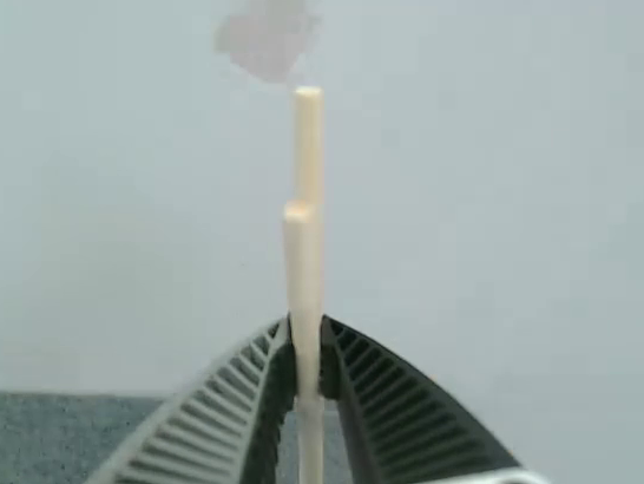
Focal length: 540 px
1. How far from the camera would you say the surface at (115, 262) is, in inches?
approximately 16.8 in
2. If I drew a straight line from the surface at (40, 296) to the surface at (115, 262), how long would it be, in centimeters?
approximately 6.7 cm
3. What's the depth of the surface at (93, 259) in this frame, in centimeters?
approximately 42.1 cm
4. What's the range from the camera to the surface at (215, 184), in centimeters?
approximately 39.2 cm
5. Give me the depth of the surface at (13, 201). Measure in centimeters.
approximately 37.3 cm
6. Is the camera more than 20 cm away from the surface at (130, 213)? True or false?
true
